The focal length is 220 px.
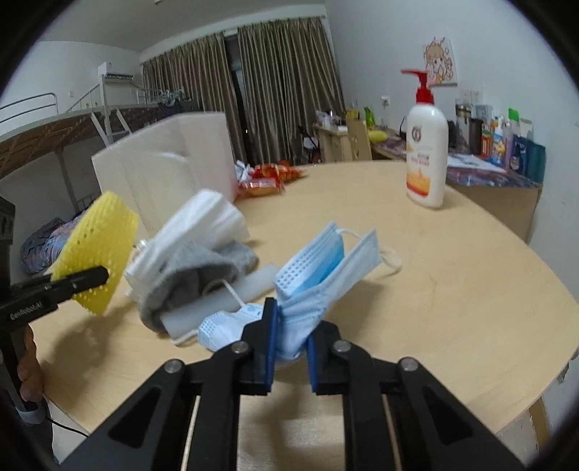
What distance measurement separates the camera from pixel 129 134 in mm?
1485

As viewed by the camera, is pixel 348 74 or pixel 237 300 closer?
pixel 237 300

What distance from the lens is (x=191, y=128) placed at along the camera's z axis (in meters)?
0.220

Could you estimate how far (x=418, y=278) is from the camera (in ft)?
0.540

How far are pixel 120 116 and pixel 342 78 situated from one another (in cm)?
303.2

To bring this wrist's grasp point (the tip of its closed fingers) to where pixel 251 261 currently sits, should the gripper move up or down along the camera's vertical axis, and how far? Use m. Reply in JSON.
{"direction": "up", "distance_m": 0.022}

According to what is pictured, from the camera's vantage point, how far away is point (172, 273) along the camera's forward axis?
135 mm

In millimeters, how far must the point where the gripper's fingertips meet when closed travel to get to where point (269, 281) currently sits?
51

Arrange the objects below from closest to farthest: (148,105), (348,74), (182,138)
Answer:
(182,138) → (148,105) → (348,74)

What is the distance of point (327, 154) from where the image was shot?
2305 millimetres

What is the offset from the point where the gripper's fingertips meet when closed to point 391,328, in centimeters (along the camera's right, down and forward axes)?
(6.7, 1.8, 0.1)

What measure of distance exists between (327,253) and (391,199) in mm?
250

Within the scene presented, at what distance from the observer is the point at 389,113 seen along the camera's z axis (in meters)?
1.581

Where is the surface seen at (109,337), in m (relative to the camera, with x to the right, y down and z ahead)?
(-0.168, 0.085, 0.142)

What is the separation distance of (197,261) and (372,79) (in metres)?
2.468

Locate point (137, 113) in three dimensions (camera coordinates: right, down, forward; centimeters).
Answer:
(-190.9, -166.0, 191.0)

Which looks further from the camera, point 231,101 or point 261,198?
point 231,101

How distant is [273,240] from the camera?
248 millimetres

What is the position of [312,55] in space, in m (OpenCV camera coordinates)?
(0.368, -3.024, 2.538)

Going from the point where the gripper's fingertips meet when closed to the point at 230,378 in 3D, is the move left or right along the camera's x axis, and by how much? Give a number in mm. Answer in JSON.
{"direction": "left", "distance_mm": 19}

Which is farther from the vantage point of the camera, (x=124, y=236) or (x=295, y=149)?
(x=295, y=149)

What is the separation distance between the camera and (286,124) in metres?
3.182

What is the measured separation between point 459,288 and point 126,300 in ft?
1.050

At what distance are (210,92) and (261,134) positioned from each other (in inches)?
46.89

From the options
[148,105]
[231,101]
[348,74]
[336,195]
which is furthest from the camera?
[231,101]

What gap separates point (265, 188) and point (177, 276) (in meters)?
0.260

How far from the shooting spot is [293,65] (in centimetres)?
264.3
